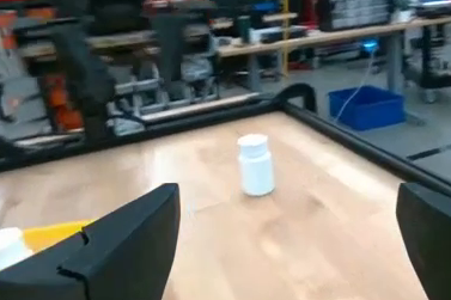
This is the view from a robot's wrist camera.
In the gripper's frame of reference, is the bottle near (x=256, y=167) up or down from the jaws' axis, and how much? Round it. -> down: 0.15m
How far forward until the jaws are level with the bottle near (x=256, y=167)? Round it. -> 0.33m
